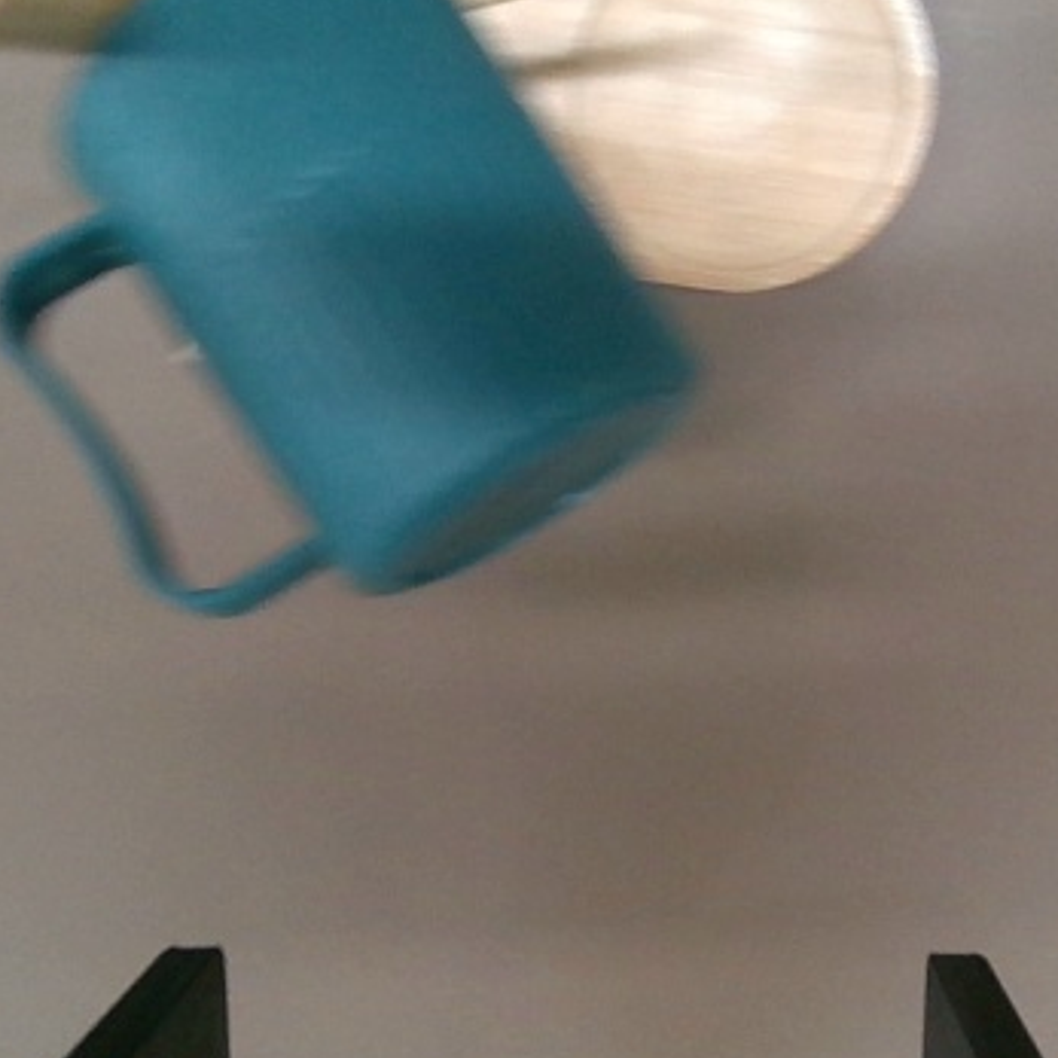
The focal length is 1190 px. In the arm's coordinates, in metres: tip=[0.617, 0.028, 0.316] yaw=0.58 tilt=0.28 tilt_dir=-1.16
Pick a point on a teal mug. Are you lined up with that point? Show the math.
Teal mug: at (297, 141)
Going straight down, the gripper lands at: (667, 392)
Error right in the picture ≈ -0.047 m
Error up in the picture ≈ 0.109 m
Picture right, in the arm's axes = (cos(yaw), sin(yaw)) = (cos(0.58), sin(0.58)) = (0.836, 0.548)
Picture up, in the arm's axes = (-sin(yaw), cos(yaw)) = (-0.548, 0.836)
Move = error right × picture right + error up × picture up = -0.047 × (0.836, 0.548) + 0.109 × (-0.548, 0.836) = (-0.099, 0.065) m
New position = tip + move = (0.617, 0.028) + (-0.099, 0.065) = (0.518, 0.093) m
Length of the move = √((-0.099)² + 0.065²) = 0.118 m
Lined up (within 0.02 m)? 0.118 ≥ 0.02, so no
